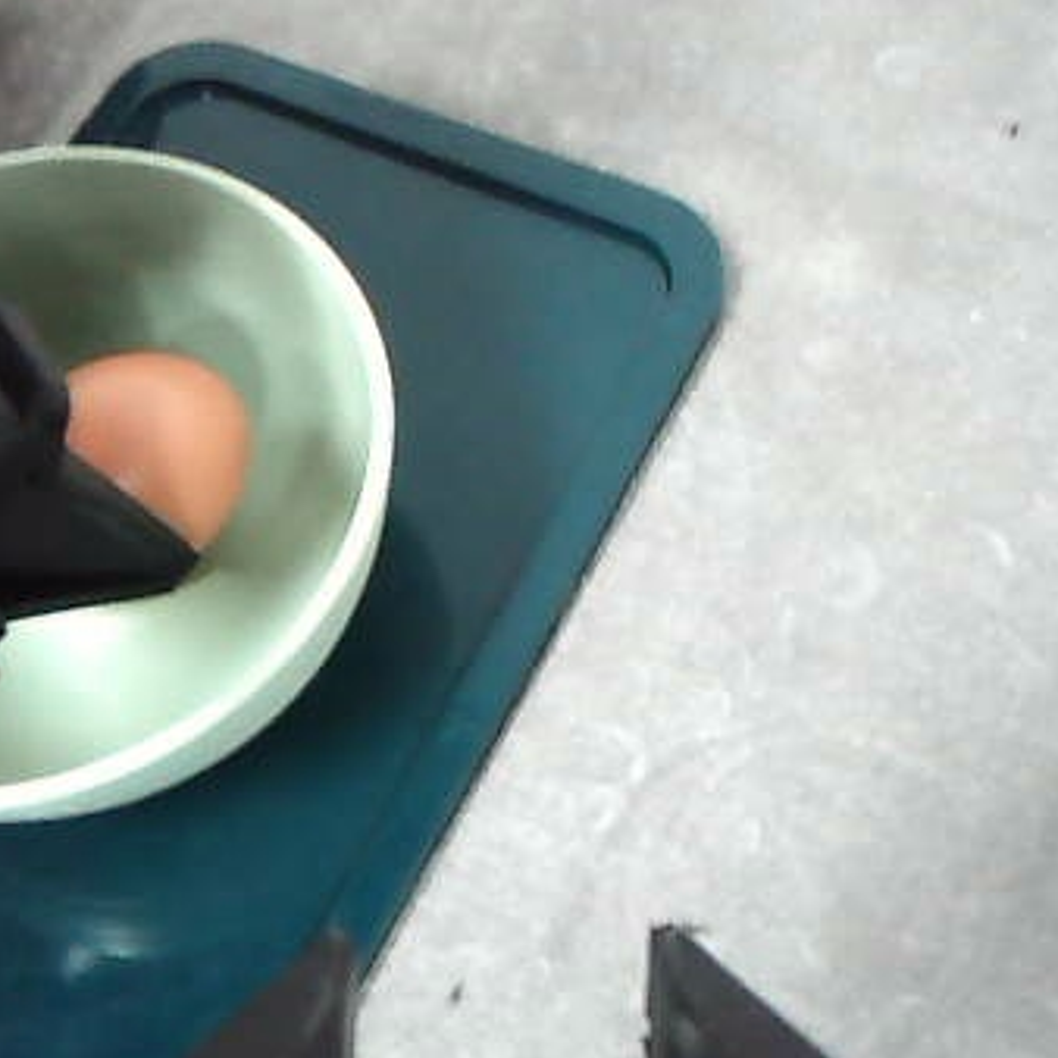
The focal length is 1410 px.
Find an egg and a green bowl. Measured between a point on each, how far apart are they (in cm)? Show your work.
Egg: pixel (161, 421), depth ≈ 27.2 cm
Green bowl: pixel (117, 248), depth ≈ 28.7 cm
Difference in the image plane ≈ 3.9 cm
Depth difference = 28.7 - 27.2 = 1.5 cm
Total distance = √(difference in the image plane² + depth difference²) = √(3.9² + 1.5²) = 4.2 cm
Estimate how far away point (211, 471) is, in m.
0.274
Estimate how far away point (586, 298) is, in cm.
32.4
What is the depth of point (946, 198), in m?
0.333
